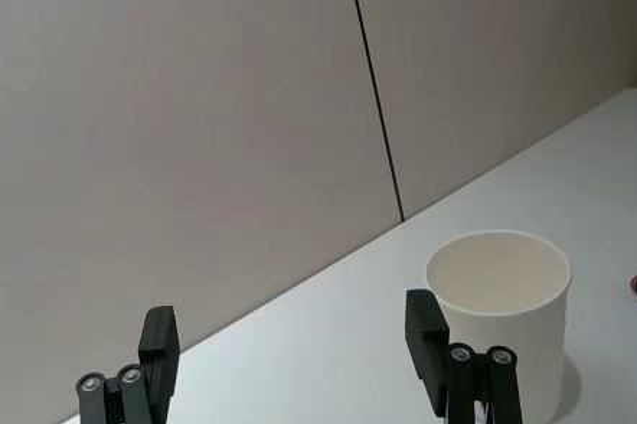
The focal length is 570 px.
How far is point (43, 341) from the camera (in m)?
0.464
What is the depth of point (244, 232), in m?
0.538
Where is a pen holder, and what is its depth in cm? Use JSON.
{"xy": [499, 323], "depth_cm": 32.2}
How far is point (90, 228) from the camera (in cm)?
46.7
